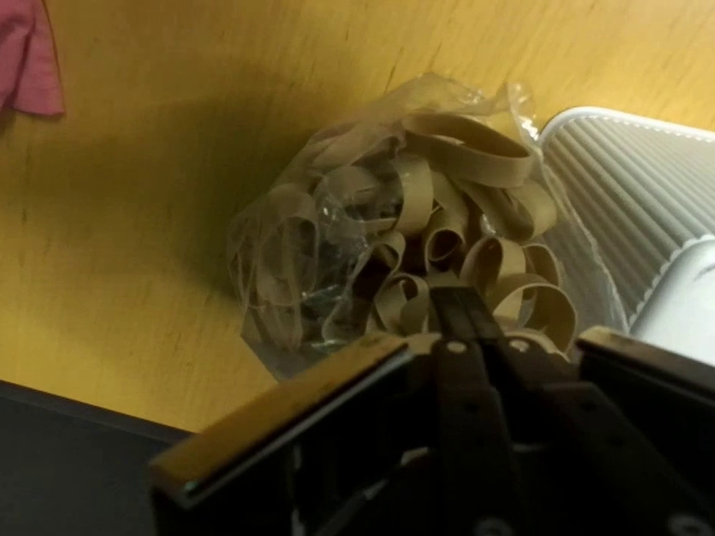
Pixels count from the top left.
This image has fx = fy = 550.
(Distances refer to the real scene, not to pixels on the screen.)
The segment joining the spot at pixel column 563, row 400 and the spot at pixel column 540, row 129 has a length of 26.2 centimetres.
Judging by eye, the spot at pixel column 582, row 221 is 25.6 centimetres from the camera.
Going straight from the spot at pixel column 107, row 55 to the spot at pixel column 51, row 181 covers 9.8 centimetres.
